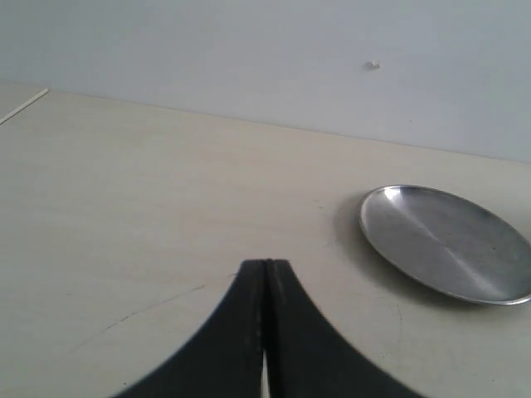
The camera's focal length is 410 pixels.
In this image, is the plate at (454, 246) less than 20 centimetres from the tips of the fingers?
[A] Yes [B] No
B
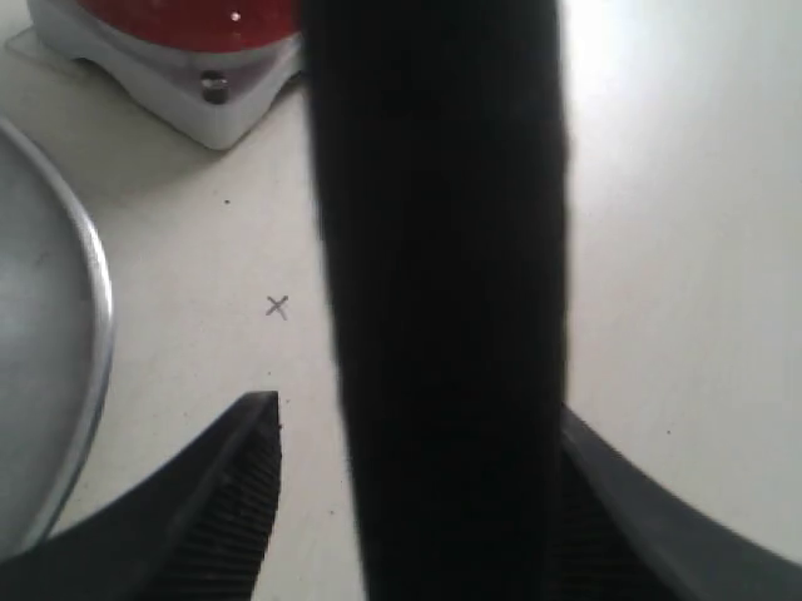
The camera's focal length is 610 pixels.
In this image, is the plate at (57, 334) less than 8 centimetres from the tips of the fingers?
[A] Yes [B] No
B
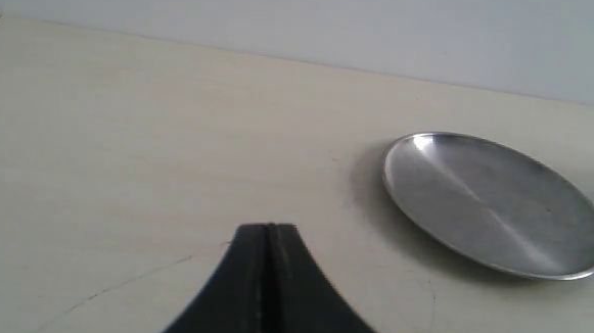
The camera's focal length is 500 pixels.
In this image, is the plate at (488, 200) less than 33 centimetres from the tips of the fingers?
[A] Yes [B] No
B
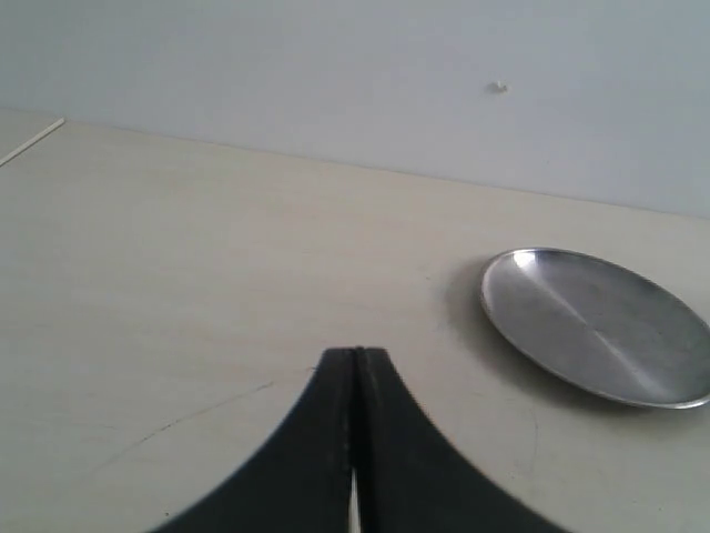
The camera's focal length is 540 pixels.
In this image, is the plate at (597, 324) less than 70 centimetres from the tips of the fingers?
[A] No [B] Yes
B
